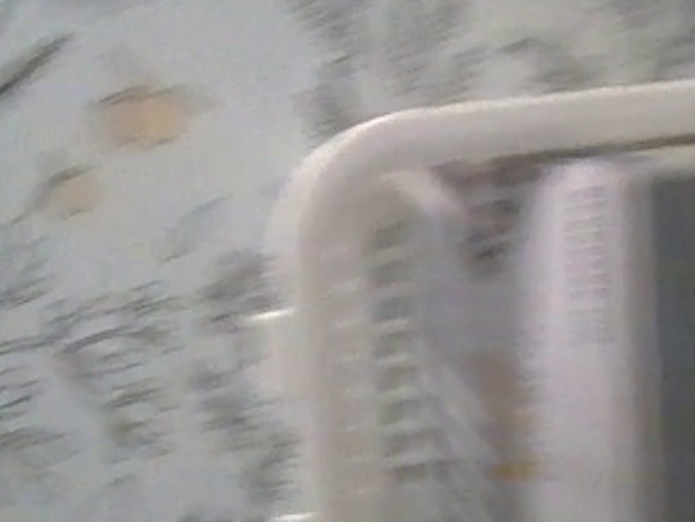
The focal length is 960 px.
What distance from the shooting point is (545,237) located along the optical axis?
0.153m

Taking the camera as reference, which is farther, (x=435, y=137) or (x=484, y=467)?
(x=484, y=467)

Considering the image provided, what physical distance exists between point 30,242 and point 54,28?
39mm

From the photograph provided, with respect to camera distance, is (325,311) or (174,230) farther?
(174,230)

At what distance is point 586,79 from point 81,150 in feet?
0.324

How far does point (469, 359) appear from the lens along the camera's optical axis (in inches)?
7.29

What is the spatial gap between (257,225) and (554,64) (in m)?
0.067

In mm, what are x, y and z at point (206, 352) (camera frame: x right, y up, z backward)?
(-28, -18, -187)

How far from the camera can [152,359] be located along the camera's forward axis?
186mm

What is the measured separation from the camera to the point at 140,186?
0.179 metres

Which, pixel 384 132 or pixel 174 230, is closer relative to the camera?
pixel 384 132

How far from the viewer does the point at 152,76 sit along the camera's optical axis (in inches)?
6.89

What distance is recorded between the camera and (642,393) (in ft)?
0.473

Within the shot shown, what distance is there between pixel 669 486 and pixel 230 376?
0.086 metres

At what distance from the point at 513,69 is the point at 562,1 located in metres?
0.016

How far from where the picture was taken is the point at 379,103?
184 millimetres

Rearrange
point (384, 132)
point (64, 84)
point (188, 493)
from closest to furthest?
point (384, 132), point (64, 84), point (188, 493)

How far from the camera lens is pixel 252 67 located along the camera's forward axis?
17.8 cm

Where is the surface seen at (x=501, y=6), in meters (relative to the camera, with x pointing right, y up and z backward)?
(0.030, 0.049, -0.185)

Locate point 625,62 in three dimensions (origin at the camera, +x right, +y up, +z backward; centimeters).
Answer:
(5.6, 4.0, -19.2)

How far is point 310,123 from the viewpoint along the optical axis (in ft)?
0.598

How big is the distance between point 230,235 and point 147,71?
0.110ft

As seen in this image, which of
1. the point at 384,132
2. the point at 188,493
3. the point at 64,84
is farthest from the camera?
the point at 188,493
